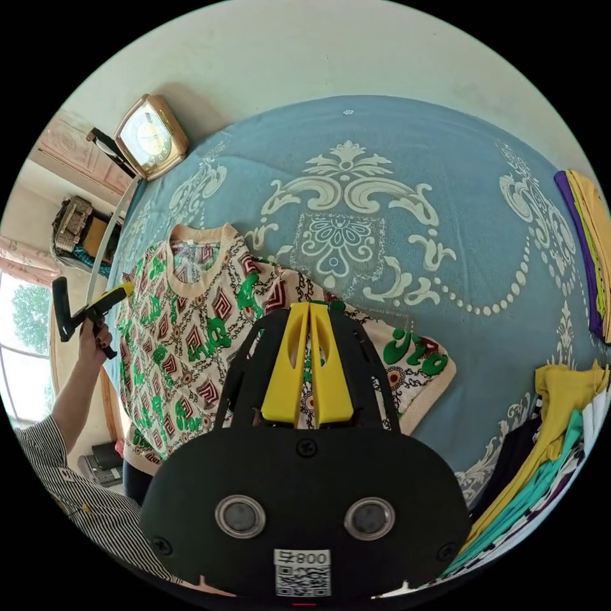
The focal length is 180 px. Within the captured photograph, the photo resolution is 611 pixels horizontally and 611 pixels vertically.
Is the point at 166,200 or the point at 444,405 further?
the point at 166,200

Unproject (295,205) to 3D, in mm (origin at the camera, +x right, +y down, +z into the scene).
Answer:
(-11, -142, 220)

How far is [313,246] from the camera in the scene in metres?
0.202

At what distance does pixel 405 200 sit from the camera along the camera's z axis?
173 millimetres

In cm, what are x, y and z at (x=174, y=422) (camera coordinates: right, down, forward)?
(-23.2, 19.9, 23.3)

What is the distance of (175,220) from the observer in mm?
331

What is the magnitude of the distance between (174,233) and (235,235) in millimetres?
196

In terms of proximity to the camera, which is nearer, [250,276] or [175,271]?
[250,276]

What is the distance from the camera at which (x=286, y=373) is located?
0.074m

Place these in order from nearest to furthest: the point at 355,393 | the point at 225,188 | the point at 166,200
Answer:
the point at 355,393 < the point at 225,188 < the point at 166,200

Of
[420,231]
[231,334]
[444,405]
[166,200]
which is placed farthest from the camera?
[166,200]

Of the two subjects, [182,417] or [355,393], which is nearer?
[355,393]

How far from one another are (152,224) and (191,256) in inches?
13.10

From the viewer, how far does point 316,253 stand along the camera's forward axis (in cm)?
19.9

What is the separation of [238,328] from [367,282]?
0.518ft

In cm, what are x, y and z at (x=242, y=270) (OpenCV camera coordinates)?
(-7.7, -5.1, 21.3)

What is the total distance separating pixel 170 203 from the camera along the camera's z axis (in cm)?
36.7

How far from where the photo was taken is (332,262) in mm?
191

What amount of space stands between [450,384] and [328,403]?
0.155 metres

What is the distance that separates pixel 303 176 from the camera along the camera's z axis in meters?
0.224

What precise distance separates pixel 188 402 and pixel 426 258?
378 millimetres

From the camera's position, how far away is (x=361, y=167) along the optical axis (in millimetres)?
197

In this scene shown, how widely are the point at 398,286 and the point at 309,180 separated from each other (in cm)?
19.3
